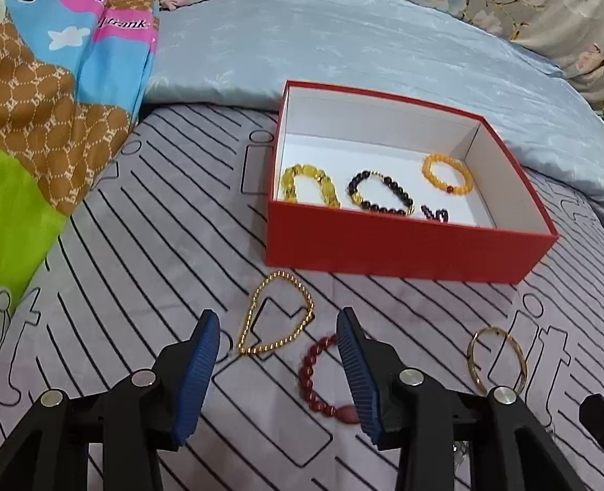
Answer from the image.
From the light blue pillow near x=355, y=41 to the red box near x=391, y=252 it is 48 centimetres.
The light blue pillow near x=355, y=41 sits 51 centimetres from the camera.
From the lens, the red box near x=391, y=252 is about 21 centimetres away.
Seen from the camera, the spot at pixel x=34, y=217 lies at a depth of 23 centimetres.
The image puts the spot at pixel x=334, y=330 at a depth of 21 centimetres.
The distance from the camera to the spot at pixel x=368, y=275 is 24 centimetres.
